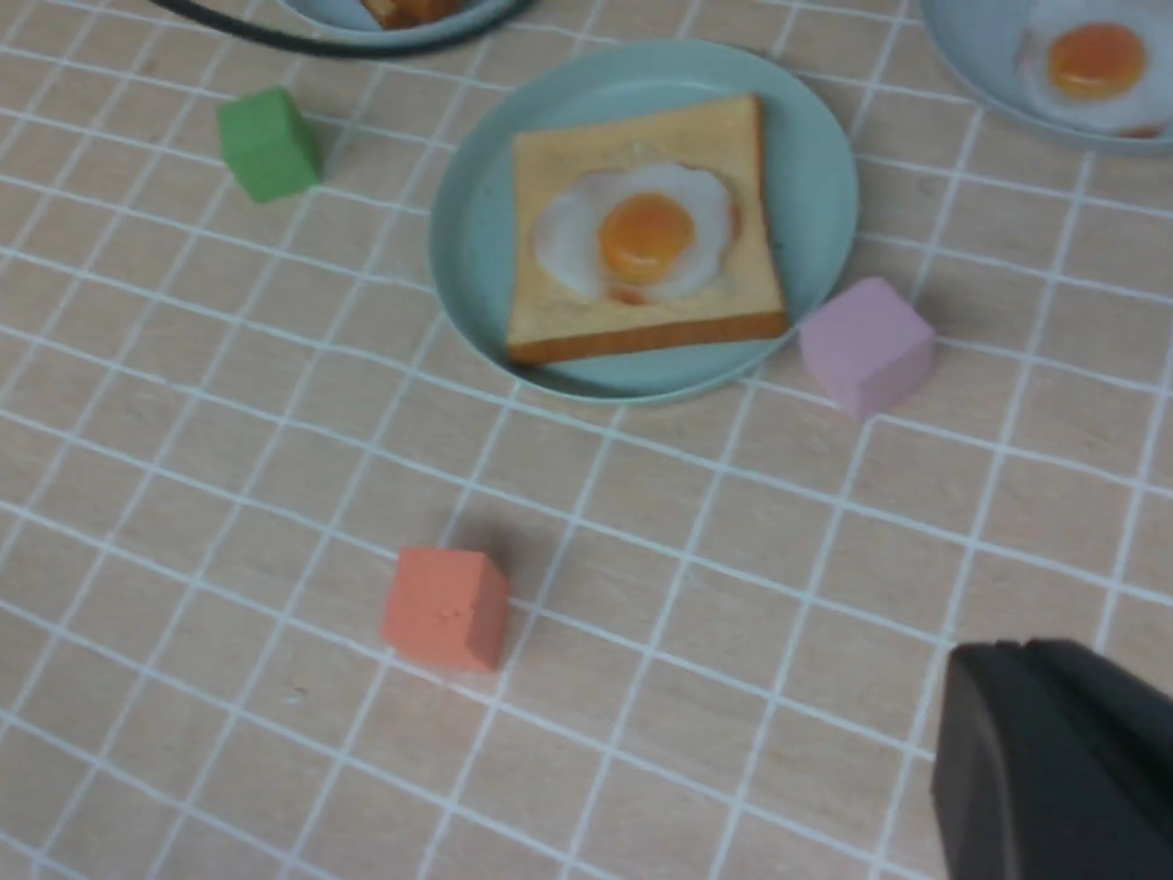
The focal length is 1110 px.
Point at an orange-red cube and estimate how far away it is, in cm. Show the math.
Position in the image: (447, 610)
Edge pixels: (387, 601), (508, 617)
Apparent size = √((508 - 387)² + (617 - 601)²) = 122 px
Physical size ≈ 4.8 cm
Depth = focal length · physical size / apparent size = 1110 · 4.8 / 122 = 43.7 cm
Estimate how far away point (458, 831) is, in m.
0.408
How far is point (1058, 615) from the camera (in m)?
0.390
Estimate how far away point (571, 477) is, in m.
0.457
